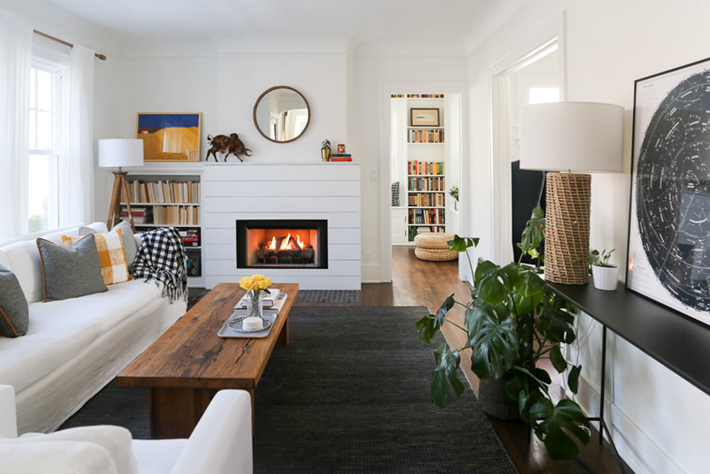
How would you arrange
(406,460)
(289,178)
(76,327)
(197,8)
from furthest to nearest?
(289,178)
(197,8)
(76,327)
(406,460)

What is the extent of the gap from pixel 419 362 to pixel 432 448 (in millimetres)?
982

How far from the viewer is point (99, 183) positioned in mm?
5039

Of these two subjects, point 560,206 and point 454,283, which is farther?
point 454,283

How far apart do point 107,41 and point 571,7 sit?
4.39 m

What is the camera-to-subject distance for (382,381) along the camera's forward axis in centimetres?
287

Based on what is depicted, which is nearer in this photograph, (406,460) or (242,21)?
(406,460)

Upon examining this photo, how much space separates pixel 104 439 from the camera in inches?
36.7

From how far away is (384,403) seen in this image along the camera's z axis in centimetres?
260

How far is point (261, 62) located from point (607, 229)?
4005 millimetres

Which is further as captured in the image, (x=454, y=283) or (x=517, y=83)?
(x=454, y=283)

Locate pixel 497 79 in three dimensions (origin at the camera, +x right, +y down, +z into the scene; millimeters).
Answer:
(1294, -1435, 4500)

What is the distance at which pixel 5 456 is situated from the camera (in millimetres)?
782

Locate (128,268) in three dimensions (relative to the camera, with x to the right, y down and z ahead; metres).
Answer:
(-1.68, 0.23, 3.68)

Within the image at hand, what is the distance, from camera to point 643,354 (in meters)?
2.02

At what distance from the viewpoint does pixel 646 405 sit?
2.01 meters

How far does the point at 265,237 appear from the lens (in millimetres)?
5410

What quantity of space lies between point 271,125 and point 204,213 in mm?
1171

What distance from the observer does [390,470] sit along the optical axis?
79.0 inches

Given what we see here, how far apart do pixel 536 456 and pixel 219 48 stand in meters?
4.78

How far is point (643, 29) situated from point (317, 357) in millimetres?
2501

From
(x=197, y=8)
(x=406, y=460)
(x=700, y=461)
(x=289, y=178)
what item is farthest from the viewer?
(x=289, y=178)

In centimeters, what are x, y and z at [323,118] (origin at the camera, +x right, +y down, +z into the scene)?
(-33, -126, 525)
